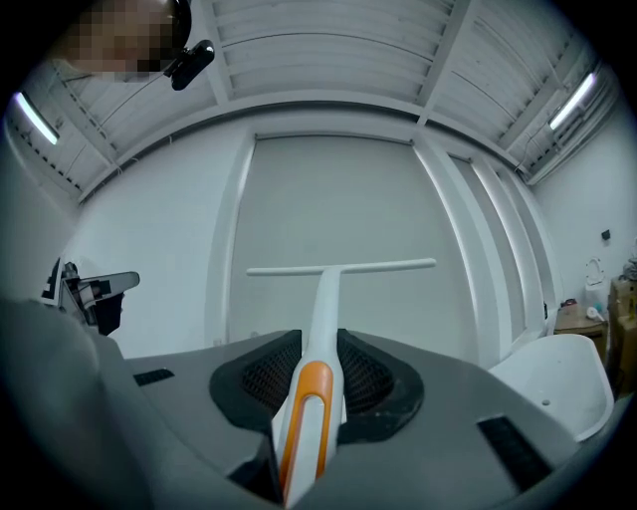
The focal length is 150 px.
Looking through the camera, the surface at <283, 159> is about 91.4 cm away.
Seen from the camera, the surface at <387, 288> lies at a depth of 68.2 cm.
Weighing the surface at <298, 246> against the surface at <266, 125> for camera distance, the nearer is the surface at <298, 246>.
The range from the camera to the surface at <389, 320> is 63.6 cm.
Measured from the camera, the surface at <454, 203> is 78.6 cm away.
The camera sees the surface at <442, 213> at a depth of 84.2 cm.
